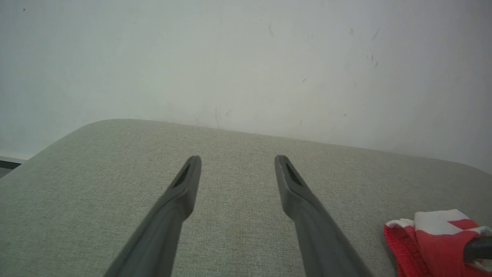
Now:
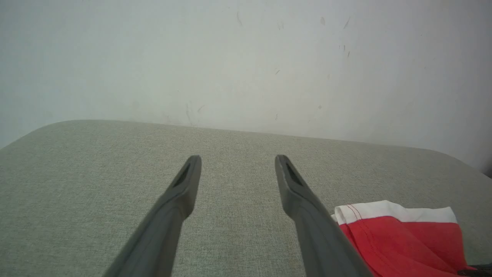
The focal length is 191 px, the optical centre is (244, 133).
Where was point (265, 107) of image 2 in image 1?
[290, 113]
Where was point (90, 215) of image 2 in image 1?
[143, 201]
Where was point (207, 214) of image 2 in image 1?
[243, 207]
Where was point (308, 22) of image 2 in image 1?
[336, 33]
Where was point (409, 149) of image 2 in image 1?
[437, 161]
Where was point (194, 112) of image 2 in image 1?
[222, 115]
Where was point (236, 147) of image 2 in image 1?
[265, 150]
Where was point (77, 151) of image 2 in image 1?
[125, 146]
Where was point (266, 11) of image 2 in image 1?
[296, 22]
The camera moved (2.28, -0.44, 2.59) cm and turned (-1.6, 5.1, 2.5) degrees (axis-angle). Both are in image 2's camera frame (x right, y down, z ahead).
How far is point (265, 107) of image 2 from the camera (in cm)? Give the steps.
Match in image 1: (290, 113)
Lens distortion: small
Without the rotation = (290, 113) rotated by (1.6, -5.1, -2.5) degrees = (271, 106)
Parallax in x = 271 - 265 = 6 px, too small to triangulate
Depth ~ 56.1 cm
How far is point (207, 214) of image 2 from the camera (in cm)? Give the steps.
Match in image 1: (243, 207)
Lens distortion: small
Without the rotation = (243, 207) rotated by (1.6, -5.1, -2.5) degrees = (229, 202)
Parallax in x = 229 - 207 = 22 px
Pixels from centre = 229 - 244 = -15 px
Depth = (focal length * move right - pixels from centre * move ahead) / parallax = (191 * 2.28 - (-15) * 2.59) / 22 = (435.48 - (-38.85)) / 22 = 474.33 / 22 = 21.6 cm
